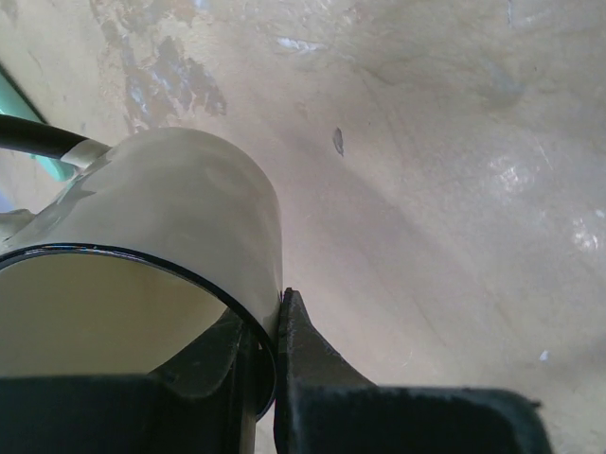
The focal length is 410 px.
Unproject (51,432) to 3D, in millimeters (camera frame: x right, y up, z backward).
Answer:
(-19, -16, -30)

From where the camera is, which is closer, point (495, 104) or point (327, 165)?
point (495, 104)

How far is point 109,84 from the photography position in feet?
0.99

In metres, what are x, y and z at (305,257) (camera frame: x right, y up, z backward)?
(0.001, -0.021, -0.272)

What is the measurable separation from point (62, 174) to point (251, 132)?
0.864ft

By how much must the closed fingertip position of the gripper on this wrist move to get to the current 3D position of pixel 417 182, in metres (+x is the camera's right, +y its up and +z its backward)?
(0.066, 0.047, -0.047)

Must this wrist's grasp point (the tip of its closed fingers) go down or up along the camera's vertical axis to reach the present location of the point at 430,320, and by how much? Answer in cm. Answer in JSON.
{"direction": "down", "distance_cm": 2.8}

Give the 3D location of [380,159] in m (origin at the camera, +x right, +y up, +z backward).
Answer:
(0.037, 0.033, -0.200)

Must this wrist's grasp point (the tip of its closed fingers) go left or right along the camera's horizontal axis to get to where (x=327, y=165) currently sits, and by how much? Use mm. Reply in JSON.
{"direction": "right", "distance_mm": 25}

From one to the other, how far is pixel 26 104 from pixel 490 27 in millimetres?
430

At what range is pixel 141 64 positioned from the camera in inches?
10.58

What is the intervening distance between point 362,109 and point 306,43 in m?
0.04

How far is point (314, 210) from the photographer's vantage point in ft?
0.80

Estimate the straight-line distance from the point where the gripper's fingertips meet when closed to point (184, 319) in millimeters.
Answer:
45

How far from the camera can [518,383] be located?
8.72 inches

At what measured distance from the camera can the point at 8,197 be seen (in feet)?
2.09

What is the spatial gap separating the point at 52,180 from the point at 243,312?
476 mm

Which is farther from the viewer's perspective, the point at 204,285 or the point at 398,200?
the point at 398,200

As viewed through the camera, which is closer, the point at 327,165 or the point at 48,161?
the point at 327,165

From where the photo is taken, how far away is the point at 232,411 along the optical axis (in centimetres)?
6.2

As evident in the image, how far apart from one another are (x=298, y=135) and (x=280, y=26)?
5.5 centimetres

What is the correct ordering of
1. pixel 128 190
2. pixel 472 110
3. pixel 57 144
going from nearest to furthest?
1. pixel 128 190
2. pixel 57 144
3. pixel 472 110

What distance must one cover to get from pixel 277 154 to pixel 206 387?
0.616 ft

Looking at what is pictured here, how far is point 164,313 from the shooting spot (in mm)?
164

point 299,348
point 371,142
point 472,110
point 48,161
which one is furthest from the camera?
point 48,161

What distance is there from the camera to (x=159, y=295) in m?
0.17

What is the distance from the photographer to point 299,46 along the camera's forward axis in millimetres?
194
